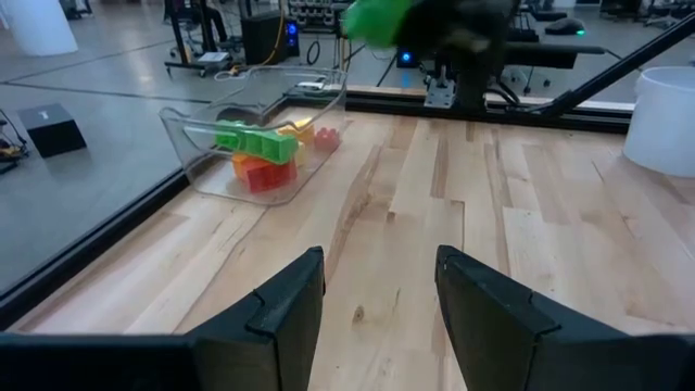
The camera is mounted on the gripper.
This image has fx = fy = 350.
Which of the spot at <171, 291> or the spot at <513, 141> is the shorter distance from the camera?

the spot at <171, 291>

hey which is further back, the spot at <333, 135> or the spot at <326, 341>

the spot at <333, 135>

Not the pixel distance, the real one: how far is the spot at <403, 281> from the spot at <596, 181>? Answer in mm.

331 mm

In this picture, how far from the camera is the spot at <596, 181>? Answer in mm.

466 mm

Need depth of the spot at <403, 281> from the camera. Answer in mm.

322 mm

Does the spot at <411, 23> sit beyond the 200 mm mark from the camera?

yes

